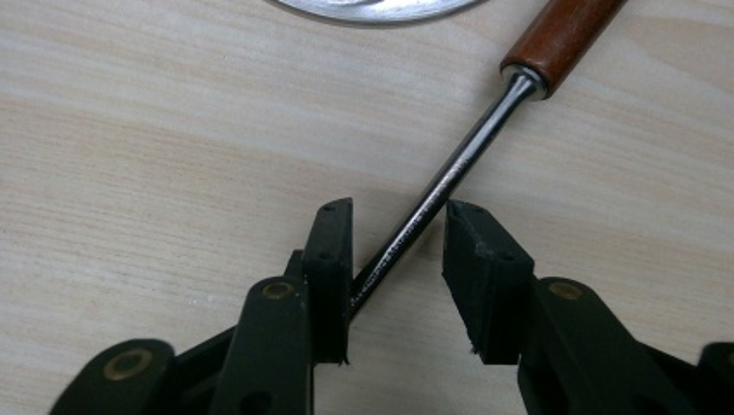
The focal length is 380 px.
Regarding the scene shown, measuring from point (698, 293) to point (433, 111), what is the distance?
0.11 m

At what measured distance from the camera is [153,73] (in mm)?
120

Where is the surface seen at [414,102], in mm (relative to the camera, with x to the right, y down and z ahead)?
(16, -34, 122)

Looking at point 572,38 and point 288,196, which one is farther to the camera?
point 288,196

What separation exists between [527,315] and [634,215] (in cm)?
7.9

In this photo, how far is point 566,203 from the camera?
12.3 centimetres

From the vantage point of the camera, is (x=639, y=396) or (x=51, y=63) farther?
(x=51, y=63)

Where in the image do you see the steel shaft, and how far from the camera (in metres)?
(459, 170), 0.095 metres

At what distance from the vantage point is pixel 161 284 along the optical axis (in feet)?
0.40

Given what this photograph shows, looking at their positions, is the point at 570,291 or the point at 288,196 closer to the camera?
the point at 570,291

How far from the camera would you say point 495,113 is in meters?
0.09

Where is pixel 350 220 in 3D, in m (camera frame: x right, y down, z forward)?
(-0.004, 0.003, 0.090)

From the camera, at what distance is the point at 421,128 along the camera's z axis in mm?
122

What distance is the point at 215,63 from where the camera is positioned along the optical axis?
0.396 ft

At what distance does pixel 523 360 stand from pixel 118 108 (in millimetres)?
135

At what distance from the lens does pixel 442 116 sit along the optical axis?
0.12 m

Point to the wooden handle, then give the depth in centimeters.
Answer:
(568, 33), 9.7 centimeters

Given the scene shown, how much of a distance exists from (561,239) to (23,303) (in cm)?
17.6

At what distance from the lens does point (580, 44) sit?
95 millimetres
